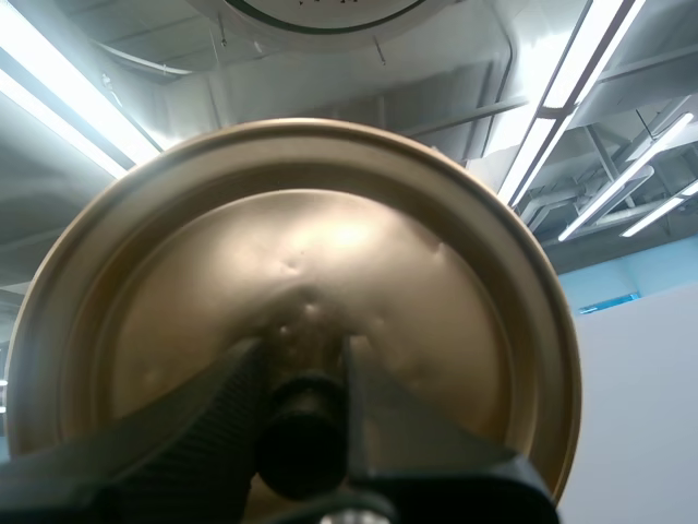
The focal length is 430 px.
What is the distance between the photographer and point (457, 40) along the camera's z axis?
6.686 ft

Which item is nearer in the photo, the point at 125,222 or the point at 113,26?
the point at 125,222

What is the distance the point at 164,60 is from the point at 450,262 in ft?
7.37

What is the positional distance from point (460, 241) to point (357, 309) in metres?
0.04

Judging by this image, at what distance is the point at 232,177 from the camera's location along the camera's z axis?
0.14 metres

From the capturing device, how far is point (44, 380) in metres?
0.13

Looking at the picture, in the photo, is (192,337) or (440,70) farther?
(440,70)

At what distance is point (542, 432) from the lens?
142mm

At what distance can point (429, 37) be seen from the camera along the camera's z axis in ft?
6.58

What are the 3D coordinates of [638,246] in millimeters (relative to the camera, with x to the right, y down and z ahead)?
(3146, -163, 4689)

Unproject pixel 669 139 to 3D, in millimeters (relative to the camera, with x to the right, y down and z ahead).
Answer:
(2093, -814, 2810)

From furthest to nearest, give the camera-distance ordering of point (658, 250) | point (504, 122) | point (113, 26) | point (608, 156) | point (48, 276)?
point (658, 250)
point (608, 156)
point (504, 122)
point (113, 26)
point (48, 276)

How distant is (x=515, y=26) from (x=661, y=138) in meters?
1.56

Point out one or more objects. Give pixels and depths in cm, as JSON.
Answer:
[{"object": "gold lid", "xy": [359, 251], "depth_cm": 14.5}]

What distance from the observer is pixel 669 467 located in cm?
46.6

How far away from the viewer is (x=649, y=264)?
180.21 inches

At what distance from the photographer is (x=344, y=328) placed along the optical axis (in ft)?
0.47

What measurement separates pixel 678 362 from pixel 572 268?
4.75m
